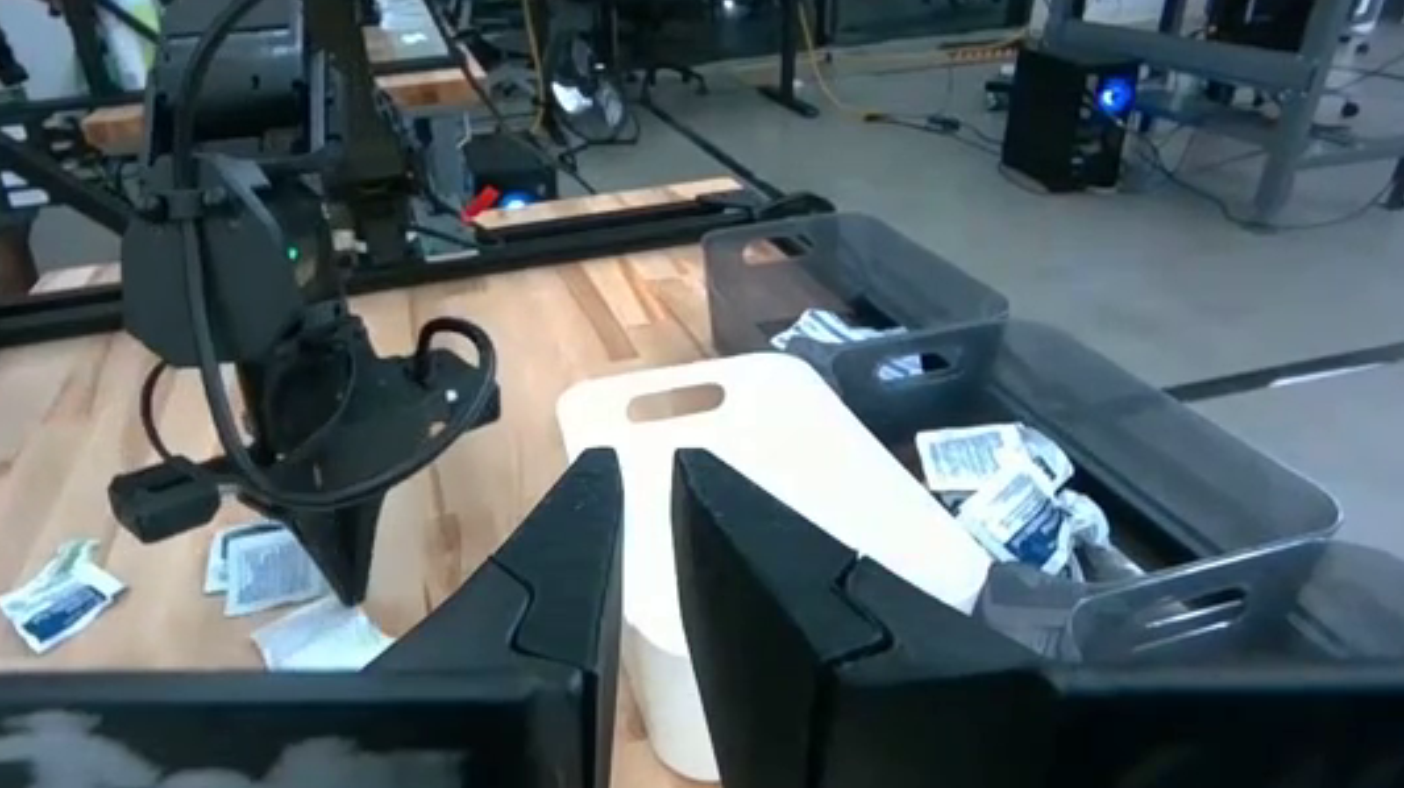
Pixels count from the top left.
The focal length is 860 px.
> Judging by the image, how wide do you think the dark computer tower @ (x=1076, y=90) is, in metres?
0.403 metres
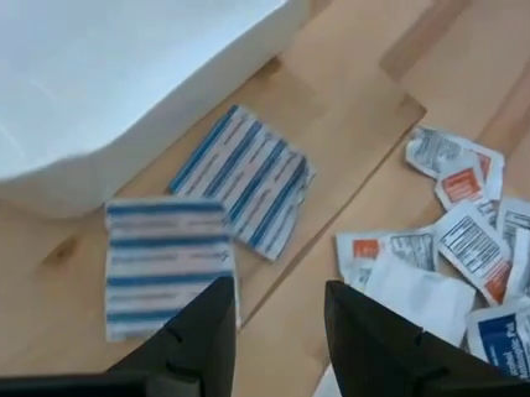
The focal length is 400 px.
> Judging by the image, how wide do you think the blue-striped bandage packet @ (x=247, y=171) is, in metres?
0.061 metres
